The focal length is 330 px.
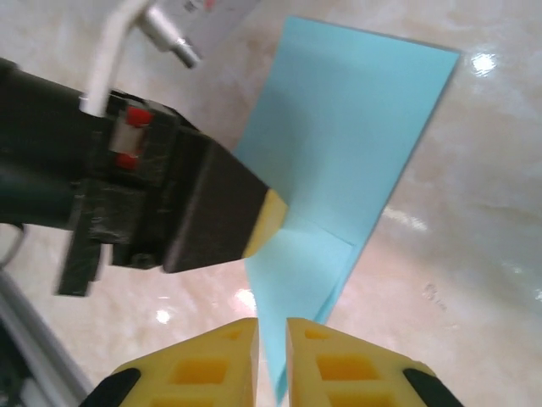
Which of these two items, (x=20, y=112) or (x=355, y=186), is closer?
(x=20, y=112)

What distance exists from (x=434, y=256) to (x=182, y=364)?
0.408ft

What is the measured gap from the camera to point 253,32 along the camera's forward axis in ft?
0.669

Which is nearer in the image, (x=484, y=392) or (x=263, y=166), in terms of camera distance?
(x=484, y=392)

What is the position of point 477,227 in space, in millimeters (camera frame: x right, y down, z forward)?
(90, 9, 144)

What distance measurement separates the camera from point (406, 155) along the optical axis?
0.159 m

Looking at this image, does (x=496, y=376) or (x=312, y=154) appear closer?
(x=496, y=376)

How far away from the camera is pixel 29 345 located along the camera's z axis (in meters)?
0.292

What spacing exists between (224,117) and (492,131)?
0.144 metres

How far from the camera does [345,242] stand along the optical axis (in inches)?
6.68

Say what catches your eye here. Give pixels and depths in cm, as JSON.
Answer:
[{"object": "thin matt cyan paper sheet", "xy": [347, 144], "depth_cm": 17.3}]

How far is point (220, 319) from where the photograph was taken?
0.202 metres

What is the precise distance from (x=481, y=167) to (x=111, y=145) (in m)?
0.148

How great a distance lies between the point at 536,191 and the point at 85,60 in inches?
12.95

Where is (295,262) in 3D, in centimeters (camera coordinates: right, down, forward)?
(1.3, 3.0, 18.2)

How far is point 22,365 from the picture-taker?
0.967 ft

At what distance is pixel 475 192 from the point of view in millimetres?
145

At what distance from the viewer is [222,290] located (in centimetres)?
20.3
